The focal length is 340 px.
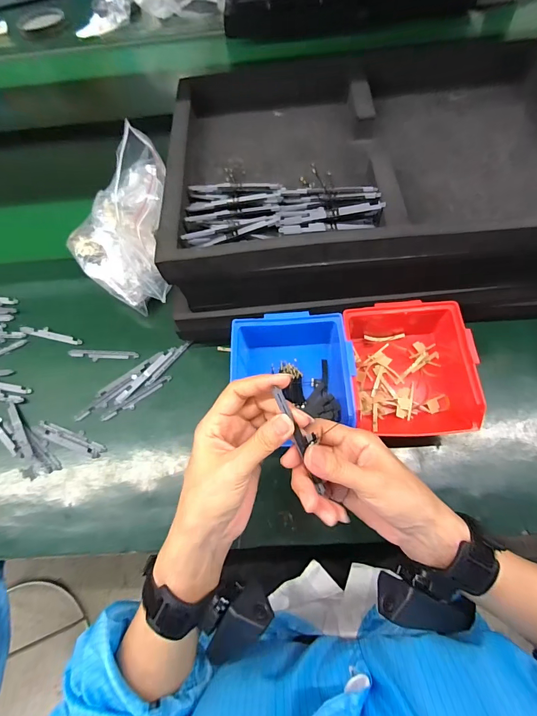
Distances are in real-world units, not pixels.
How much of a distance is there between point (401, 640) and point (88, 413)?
38.5 centimetres

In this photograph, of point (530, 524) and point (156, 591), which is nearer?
point (156, 591)

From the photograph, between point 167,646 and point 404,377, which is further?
point 404,377

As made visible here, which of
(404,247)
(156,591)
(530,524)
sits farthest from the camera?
(530,524)

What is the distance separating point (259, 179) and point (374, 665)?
443 mm

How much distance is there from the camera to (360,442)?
27.3cm

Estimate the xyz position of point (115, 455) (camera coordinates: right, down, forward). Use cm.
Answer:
(-17.7, 11.2, 39.5)

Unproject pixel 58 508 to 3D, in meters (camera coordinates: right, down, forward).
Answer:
(-0.228, 0.164, 0.374)

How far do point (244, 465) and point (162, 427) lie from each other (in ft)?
0.67

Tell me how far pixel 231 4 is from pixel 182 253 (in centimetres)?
77.8

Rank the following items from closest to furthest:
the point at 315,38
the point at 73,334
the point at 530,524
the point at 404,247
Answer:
the point at 404,247, the point at 530,524, the point at 73,334, the point at 315,38

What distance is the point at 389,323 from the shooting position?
1.383 ft

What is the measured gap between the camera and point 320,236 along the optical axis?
308mm

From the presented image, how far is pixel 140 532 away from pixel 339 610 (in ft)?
0.80

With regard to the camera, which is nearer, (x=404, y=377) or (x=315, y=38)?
(x=404, y=377)

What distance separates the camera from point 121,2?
31.93 inches

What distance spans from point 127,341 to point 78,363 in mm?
65

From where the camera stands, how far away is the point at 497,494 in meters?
0.35

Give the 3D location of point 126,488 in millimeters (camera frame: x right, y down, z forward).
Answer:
(-156, 144, 378)

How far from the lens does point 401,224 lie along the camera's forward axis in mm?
300

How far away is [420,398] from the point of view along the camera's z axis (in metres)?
0.39

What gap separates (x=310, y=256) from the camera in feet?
1.01

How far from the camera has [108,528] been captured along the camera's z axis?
0.36 meters
